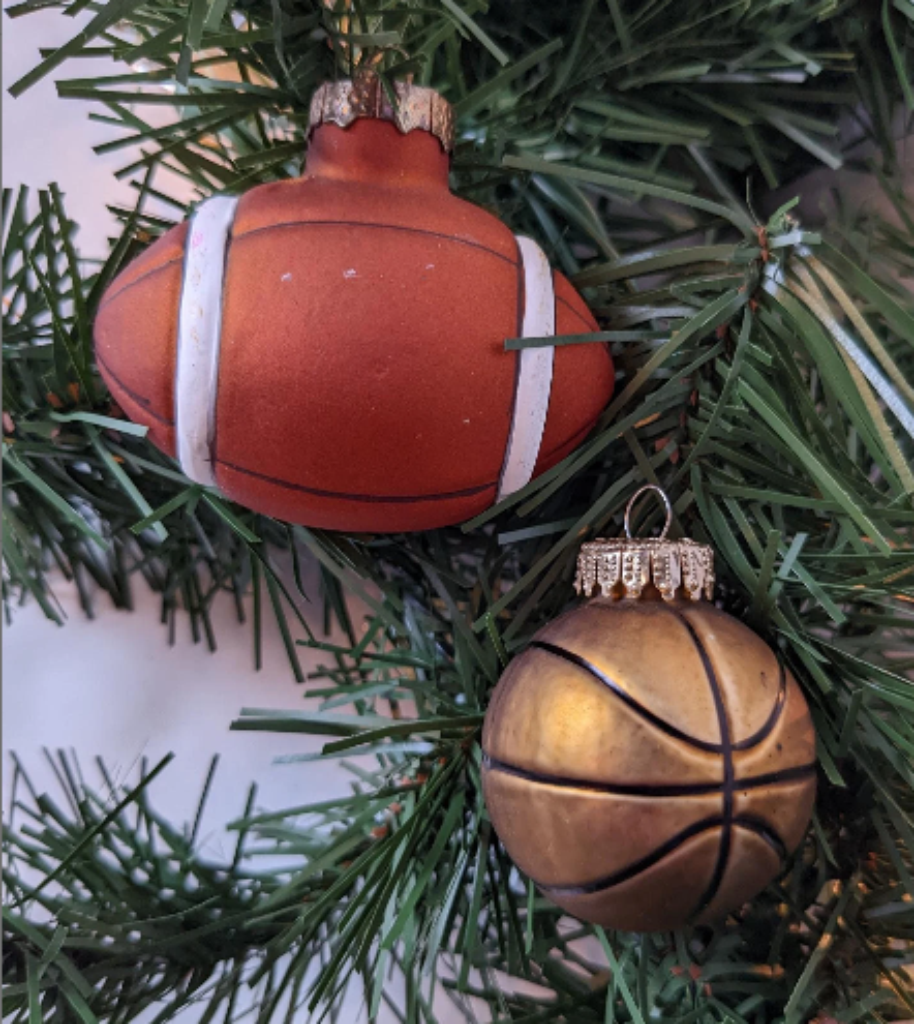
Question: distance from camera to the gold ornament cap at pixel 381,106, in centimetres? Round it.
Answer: About 18 cm.

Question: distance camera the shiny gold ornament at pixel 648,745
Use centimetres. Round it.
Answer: About 16 cm.

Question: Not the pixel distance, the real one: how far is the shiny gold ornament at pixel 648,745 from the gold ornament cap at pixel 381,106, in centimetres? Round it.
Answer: About 9 cm.

